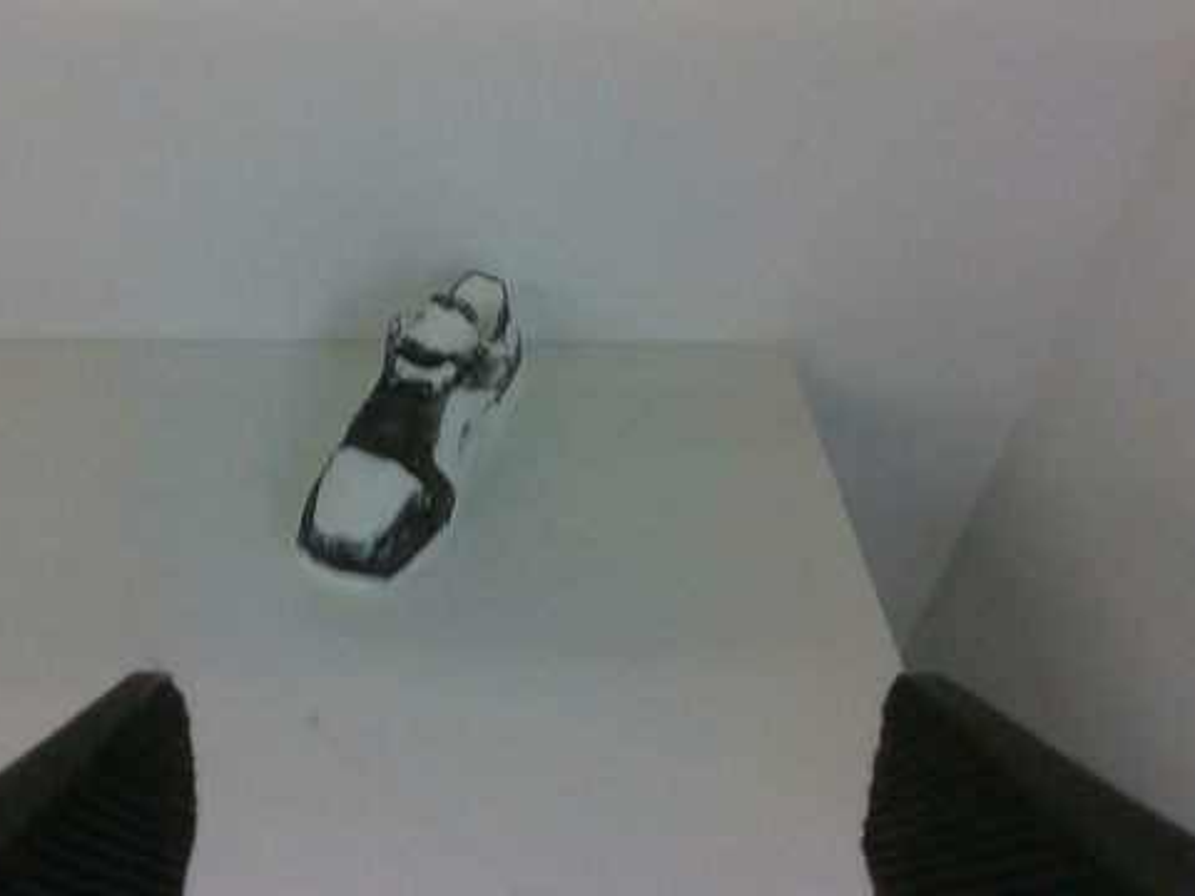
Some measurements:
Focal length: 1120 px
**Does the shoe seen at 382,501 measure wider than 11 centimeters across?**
no

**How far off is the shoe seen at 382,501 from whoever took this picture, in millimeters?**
Estimated at 451 millimeters.

